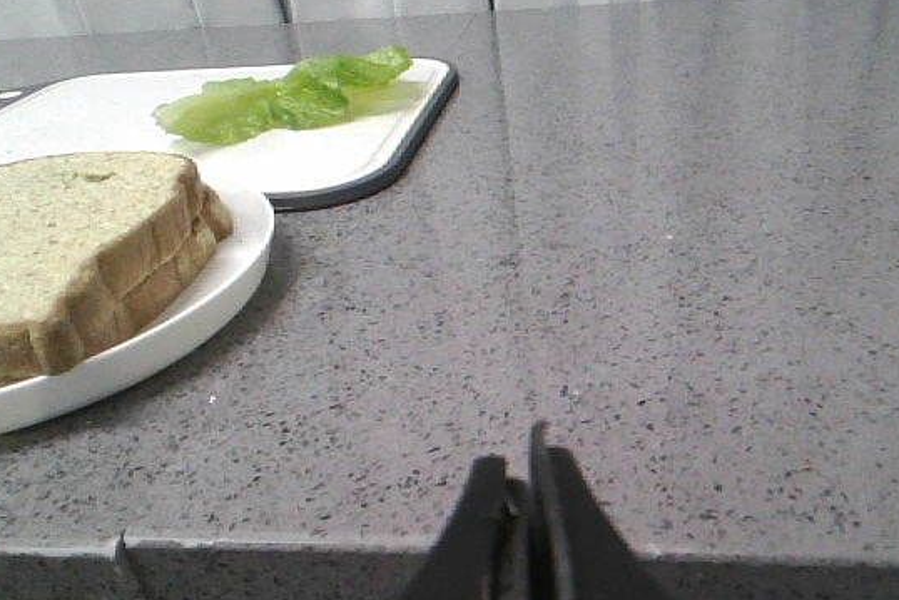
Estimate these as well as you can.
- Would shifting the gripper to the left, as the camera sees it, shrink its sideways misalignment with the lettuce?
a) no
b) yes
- b) yes
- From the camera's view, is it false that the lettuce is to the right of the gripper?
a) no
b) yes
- b) yes
